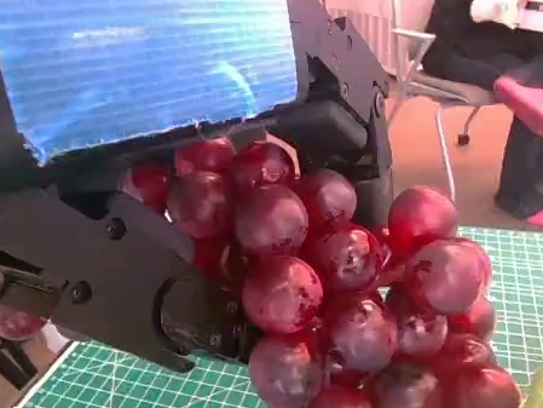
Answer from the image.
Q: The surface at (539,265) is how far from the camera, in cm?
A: Approximately 35.1 cm.
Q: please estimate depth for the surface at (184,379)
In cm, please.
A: Approximately 28.8 cm.
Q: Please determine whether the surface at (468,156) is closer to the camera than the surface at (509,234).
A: No.
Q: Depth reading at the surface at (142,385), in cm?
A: Approximately 29.0 cm.
